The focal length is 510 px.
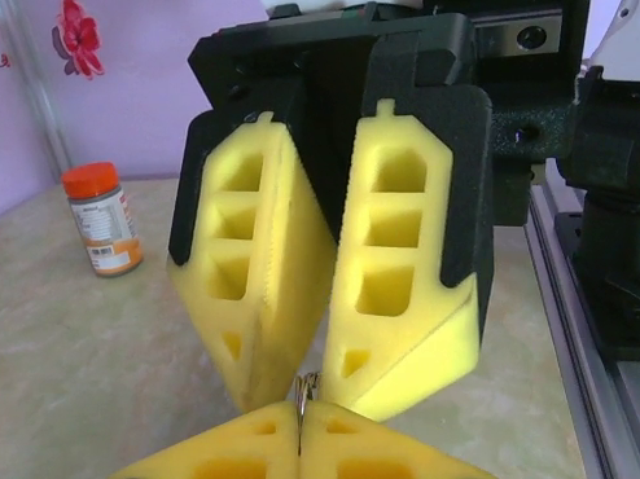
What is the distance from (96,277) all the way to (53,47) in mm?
464

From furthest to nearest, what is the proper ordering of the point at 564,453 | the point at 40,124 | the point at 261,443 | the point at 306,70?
the point at 40,124 → the point at 564,453 → the point at 306,70 → the point at 261,443

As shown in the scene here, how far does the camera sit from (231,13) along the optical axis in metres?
0.695

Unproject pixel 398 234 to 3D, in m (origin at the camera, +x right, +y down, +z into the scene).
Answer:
(0.016, -0.001, 0.103)

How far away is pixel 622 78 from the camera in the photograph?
0.324 m

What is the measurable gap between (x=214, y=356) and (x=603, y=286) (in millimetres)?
360

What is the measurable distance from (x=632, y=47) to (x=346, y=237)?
31.1cm

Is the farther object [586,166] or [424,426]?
[586,166]

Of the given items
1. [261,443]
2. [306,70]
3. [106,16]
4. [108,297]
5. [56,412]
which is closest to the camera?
[261,443]

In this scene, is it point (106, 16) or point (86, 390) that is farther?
point (106, 16)

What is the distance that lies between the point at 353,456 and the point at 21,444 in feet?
1.115

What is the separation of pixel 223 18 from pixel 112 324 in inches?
18.37

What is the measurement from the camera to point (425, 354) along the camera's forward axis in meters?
0.094

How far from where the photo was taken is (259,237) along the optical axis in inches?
4.26

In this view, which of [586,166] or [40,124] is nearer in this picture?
[586,166]

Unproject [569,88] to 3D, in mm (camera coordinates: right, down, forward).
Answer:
(60, -36, 125)

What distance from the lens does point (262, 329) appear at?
10.4 cm

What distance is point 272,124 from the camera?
11.5cm

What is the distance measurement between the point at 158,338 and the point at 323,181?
32.0 centimetres

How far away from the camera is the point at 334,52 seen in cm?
12.0

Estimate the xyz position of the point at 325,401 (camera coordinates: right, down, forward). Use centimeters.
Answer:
(0.1, 2.8, 8.9)

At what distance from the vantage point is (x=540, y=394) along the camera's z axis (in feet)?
1.027

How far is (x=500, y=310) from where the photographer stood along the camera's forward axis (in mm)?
391
